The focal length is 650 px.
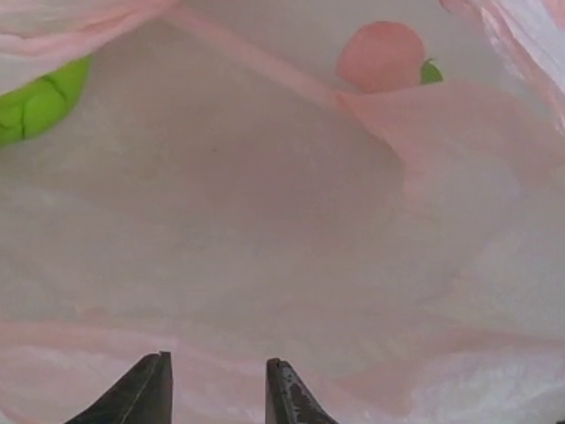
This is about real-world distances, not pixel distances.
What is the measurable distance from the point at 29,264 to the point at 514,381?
0.20 m

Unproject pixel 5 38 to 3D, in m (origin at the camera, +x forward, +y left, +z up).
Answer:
(0.185, 0.080, 0.050)

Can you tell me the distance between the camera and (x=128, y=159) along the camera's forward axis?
293 millimetres

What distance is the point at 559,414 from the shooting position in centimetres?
17.8

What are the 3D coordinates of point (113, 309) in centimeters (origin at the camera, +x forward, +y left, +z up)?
(27.7, 7.5, -4.3)

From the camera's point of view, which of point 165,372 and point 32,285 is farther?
point 32,285

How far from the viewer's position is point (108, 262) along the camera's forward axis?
0.28m

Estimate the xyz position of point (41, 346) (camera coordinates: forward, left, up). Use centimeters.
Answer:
(19.0, 7.4, -4.1)

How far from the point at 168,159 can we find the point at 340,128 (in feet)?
0.28

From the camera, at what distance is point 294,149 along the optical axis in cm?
31.5

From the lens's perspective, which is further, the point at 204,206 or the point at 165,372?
the point at 204,206

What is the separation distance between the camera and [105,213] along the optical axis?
28.7cm

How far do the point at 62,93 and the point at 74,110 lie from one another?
3.0 cm

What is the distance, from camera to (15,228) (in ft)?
0.88

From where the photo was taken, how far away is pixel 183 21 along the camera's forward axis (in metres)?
0.31

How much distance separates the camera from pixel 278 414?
105 mm

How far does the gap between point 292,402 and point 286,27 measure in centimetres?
24.6

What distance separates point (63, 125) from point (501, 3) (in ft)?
0.62

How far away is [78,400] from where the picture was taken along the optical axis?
184mm

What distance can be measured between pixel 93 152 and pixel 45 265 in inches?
2.15
